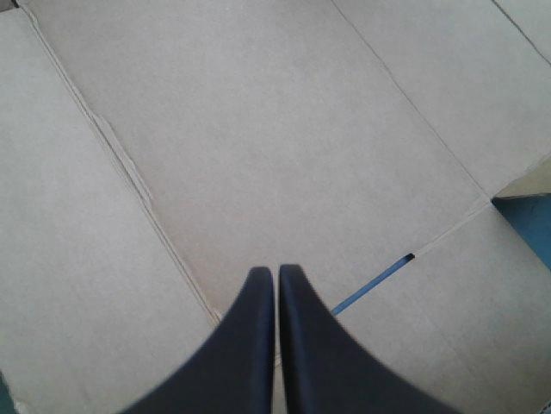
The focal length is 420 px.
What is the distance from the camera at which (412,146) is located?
11.58 inches

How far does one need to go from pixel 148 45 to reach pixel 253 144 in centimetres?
10.9

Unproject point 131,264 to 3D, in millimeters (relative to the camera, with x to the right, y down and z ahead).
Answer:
(-85, 48, 259)

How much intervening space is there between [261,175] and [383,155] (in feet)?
0.278

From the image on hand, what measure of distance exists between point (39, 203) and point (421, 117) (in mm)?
259

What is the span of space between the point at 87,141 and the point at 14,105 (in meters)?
0.057

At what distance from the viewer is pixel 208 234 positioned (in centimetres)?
26.8

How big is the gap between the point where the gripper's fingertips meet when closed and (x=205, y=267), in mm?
148

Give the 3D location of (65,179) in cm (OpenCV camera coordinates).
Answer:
(-13.1, -0.4, 27.3)

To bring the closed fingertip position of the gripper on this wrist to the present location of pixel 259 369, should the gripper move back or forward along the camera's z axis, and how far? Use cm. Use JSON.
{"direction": "back", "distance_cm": 5.0}

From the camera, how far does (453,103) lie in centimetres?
30.6

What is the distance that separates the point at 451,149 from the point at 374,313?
124 mm

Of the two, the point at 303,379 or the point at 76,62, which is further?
the point at 76,62

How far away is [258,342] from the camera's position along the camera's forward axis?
0.258 feet

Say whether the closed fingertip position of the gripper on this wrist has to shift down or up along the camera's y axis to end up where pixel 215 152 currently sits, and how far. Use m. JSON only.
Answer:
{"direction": "up", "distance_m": 0.054}

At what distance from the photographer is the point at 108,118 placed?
0.291 m

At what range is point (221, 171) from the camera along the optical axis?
0.924 ft

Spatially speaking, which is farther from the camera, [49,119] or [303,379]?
[49,119]

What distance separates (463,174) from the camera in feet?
0.946

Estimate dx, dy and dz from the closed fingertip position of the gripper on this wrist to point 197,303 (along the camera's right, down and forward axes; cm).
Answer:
(-4.6, 3.8, 13.3)

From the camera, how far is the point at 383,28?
1.071 feet

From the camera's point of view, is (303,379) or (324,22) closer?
(303,379)

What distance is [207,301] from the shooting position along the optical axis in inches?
10.02

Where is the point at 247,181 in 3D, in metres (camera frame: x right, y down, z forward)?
(-0.016, -0.003, 0.280)

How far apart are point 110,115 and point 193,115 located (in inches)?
2.19
